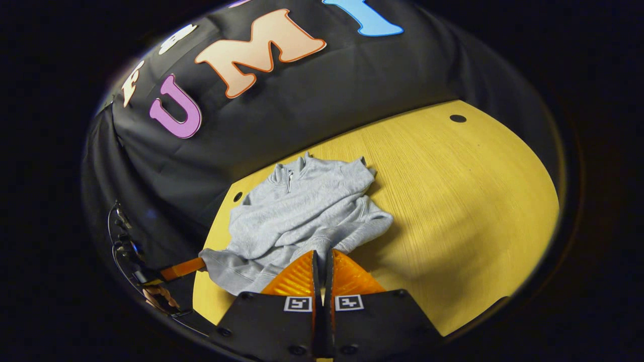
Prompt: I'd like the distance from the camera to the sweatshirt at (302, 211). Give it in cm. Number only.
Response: 30.9

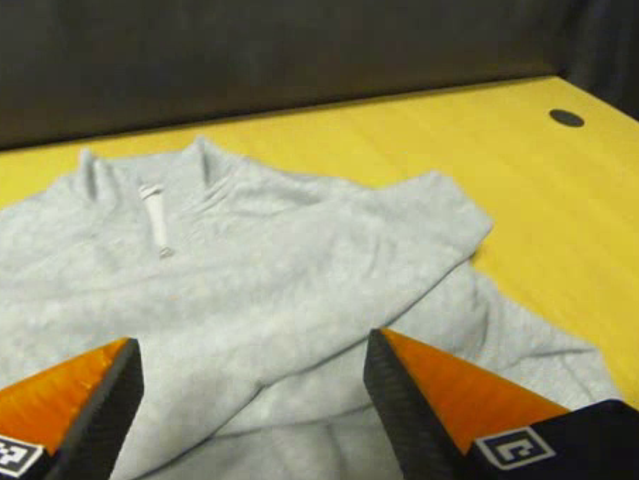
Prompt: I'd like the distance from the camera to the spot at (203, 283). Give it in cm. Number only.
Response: 25.8

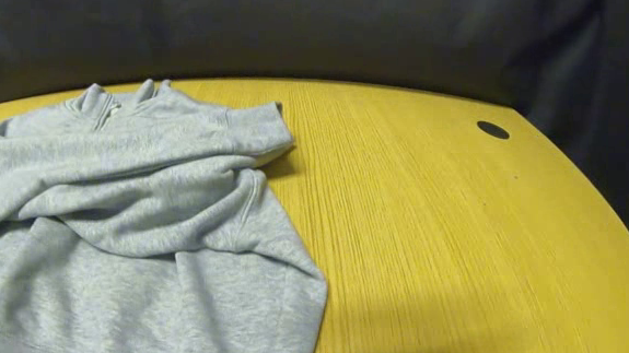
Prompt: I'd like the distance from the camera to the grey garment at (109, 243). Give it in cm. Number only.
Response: 20.9

